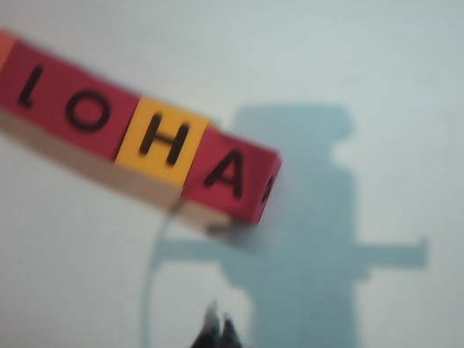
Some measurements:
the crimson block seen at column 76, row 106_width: 1.8 in
